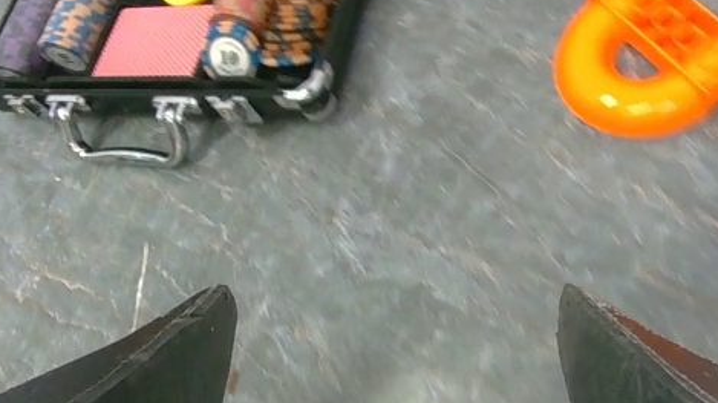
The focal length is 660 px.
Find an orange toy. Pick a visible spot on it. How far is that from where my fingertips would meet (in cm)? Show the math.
Where the fingertips would meet: at (395, 301), depth ≈ 14.9 cm
Orange toy: at (640, 14), depth ≈ 34.8 cm
Forward = object depth − fingertip depth = 34.8 − 14.9 = 19.9 cm
Right of the fingertips ≈ 12.8 cm
Down from the fingertips ≈ -12.8 cm
Straight-line distance = √(forward² + right² + down²) = √(19.9² + 12.8² + (-12.8)²) = 26.9 cm
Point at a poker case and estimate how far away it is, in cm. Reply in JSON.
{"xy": [40, 100], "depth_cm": 46.3}
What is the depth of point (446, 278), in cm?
34.6
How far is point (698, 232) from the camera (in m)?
0.31
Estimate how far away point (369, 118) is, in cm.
40.2
